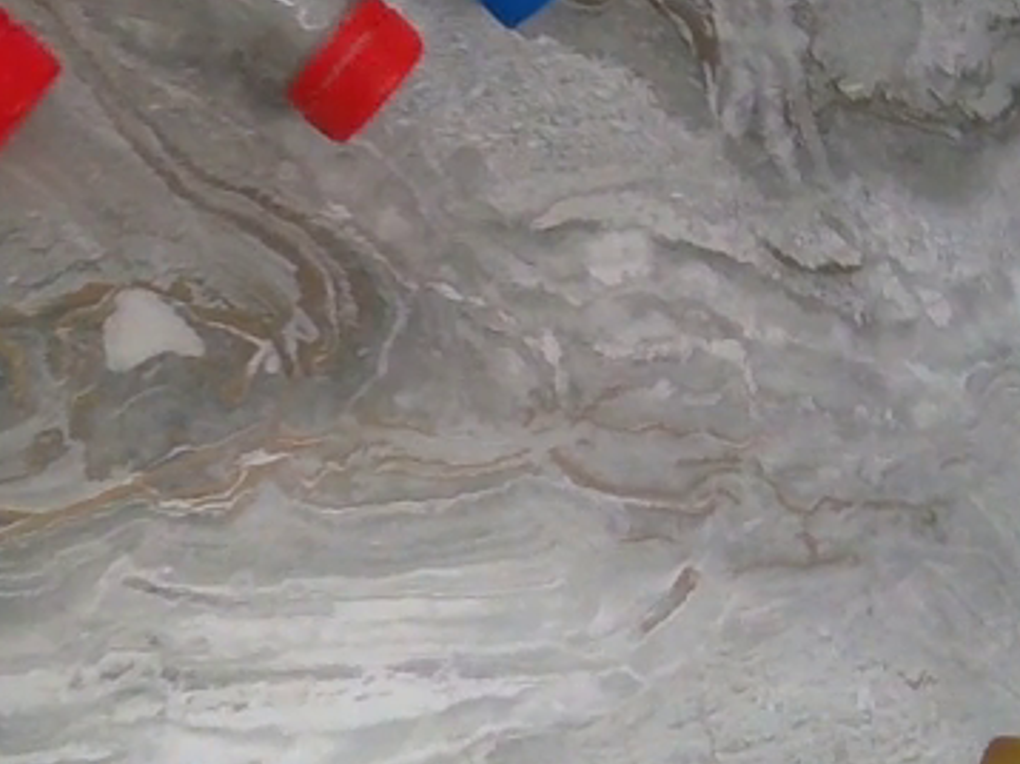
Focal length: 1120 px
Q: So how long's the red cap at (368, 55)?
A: Approximately 1 in.
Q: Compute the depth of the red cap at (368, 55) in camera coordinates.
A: Approximately 9 in.
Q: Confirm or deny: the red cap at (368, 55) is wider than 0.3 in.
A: Yep.
